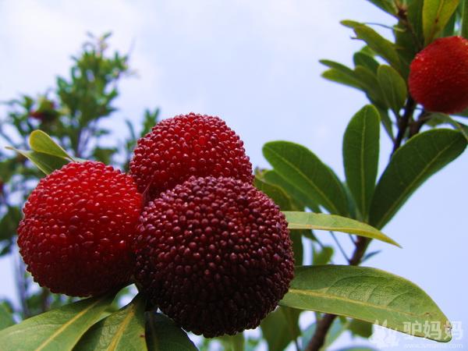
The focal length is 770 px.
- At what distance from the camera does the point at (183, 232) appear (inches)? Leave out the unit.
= 5.0
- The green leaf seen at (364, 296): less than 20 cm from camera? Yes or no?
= yes
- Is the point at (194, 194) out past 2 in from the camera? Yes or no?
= yes
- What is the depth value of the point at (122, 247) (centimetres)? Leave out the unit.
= 13.4
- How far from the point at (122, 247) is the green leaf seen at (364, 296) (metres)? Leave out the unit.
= 0.044
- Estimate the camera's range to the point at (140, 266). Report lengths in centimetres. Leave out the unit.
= 13.2
